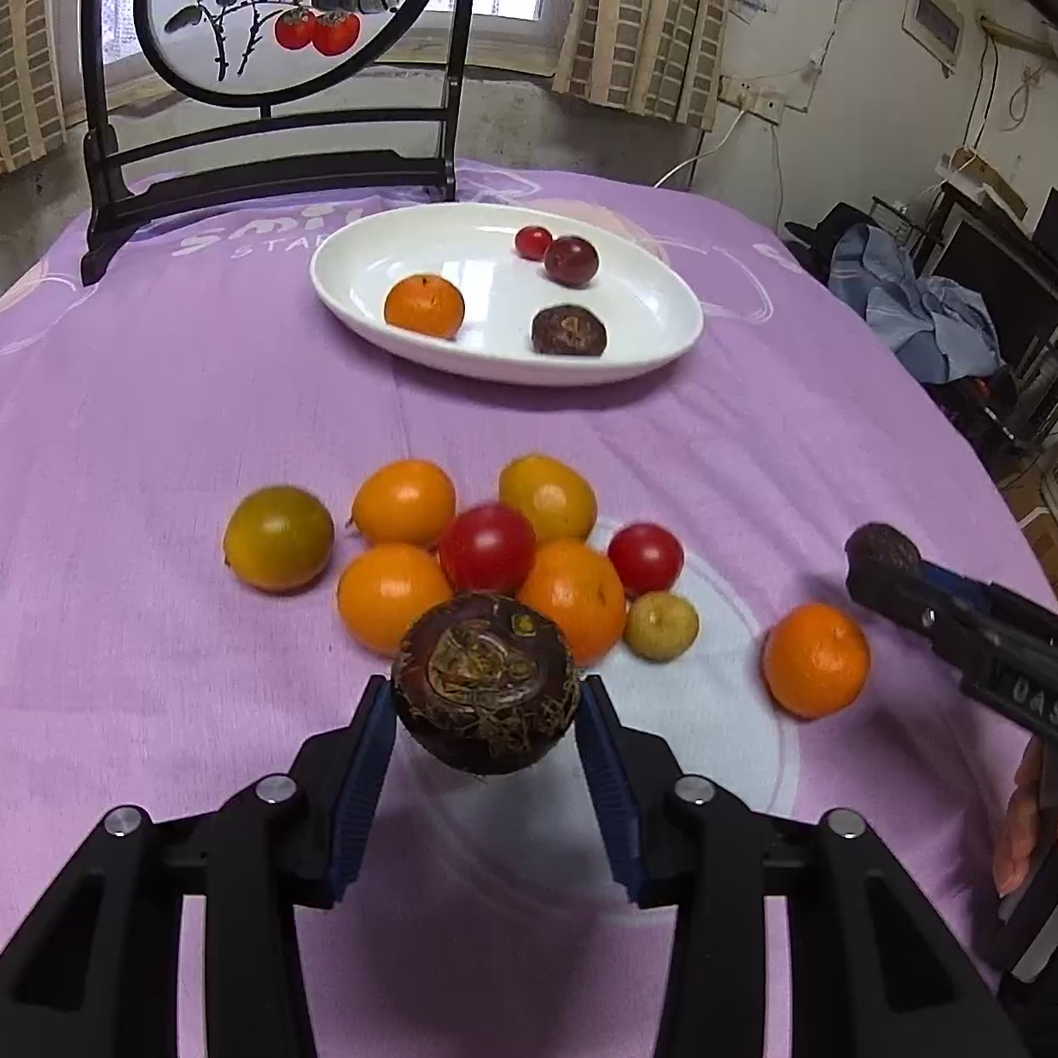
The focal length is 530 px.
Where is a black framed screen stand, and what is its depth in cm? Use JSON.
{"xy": [270, 184], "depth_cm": 37.1}
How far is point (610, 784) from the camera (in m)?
0.083
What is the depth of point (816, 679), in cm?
16.2
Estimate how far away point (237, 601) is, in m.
0.182
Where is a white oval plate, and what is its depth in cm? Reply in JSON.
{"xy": [355, 265], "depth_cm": 30.9}
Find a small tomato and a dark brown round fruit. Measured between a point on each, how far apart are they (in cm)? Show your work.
Small tomato: pixel (534, 241), depth ≈ 34.7 cm
Dark brown round fruit: pixel (487, 694), depth ≈ 10.6 cm
Gap in the image plane ≈ 27.5 cm
Depth gap = 34.7 - 10.6 = 24.1 cm
Total distance = √(gap in the image plane² + depth gap²) = √(27.5² + 24.1²) = 36.6 cm
